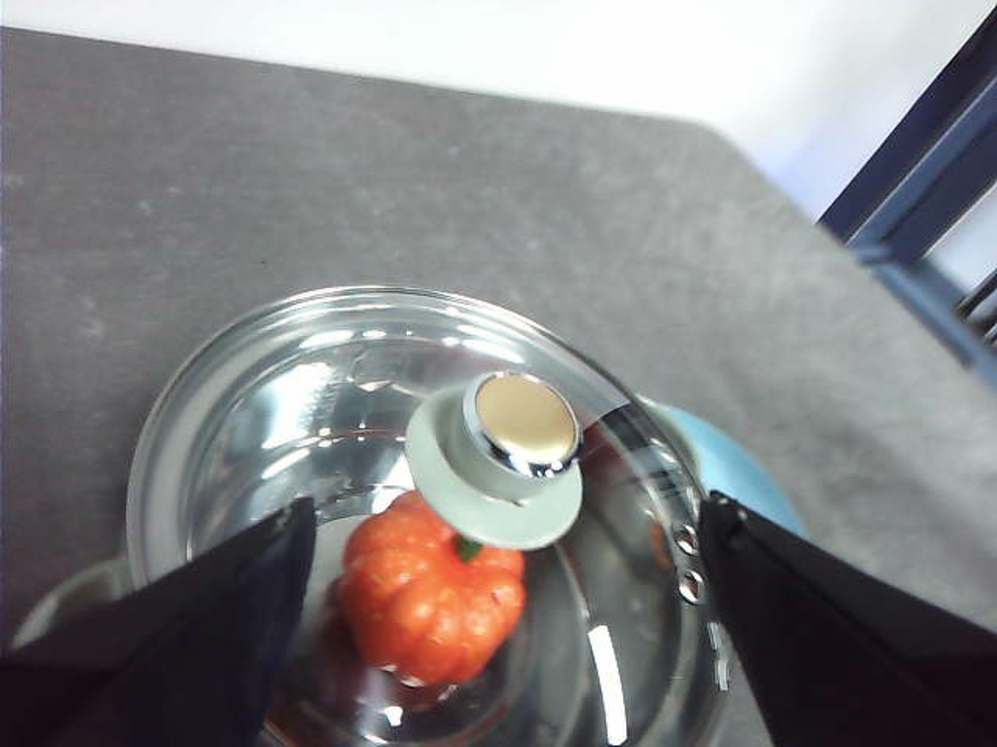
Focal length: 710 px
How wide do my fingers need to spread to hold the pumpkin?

76 millimeters

